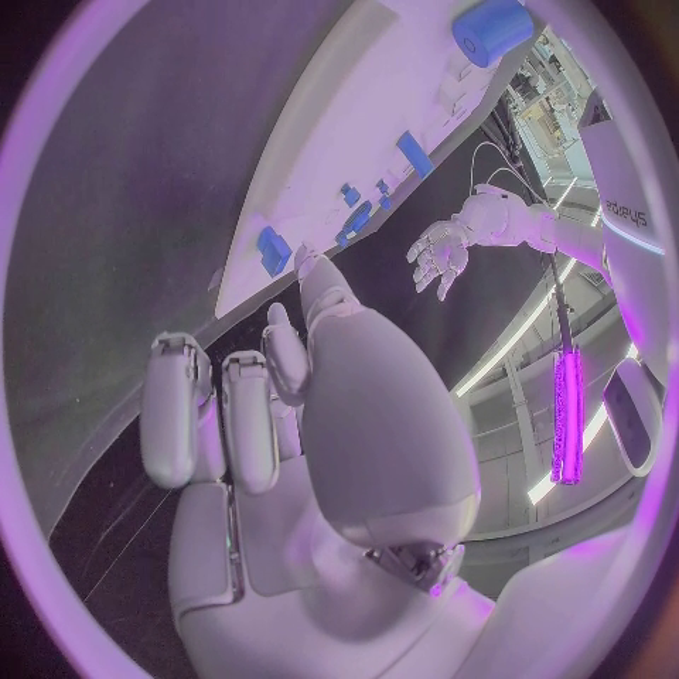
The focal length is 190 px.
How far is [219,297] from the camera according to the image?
0.155 m

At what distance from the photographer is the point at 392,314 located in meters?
1.179

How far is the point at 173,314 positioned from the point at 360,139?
16.1 centimetres

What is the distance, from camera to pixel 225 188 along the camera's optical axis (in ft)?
0.249

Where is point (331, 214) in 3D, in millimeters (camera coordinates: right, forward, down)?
(-2, 199, -113)

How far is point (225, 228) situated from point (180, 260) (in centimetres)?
3.2

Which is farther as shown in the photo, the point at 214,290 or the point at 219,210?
the point at 214,290

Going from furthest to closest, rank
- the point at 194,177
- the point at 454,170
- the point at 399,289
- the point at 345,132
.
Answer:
the point at 399,289 > the point at 454,170 > the point at 345,132 > the point at 194,177

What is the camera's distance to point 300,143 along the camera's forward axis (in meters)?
0.071

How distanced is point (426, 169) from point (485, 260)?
1.258 meters

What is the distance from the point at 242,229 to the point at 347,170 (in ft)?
0.278

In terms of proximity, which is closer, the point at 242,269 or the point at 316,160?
the point at 316,160

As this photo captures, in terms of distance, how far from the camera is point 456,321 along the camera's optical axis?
3.774ft

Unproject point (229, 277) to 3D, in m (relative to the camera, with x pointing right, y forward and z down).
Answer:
(-0.085, 0.141, -0.040)

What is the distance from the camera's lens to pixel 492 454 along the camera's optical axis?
192.3 cm

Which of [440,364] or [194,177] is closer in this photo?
[194,177]

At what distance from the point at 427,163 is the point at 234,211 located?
0.523 ft

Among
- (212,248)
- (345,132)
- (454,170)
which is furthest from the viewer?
(454,170)

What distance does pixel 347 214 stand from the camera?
246mm

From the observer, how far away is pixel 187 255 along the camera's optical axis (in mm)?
86

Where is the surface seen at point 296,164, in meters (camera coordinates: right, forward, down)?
(-0.018, 0.079, -0.070)

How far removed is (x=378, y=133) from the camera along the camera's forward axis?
10.1 centimetres

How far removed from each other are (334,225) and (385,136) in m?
0.140
